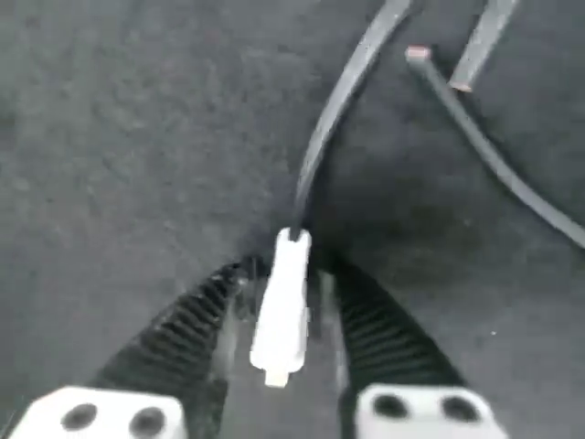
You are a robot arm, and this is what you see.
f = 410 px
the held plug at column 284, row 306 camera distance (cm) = 10.7
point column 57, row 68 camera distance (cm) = 8.1
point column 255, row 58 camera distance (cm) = 7.7
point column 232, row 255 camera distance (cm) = 11.3
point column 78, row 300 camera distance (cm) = 13.4
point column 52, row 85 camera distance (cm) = 8.4
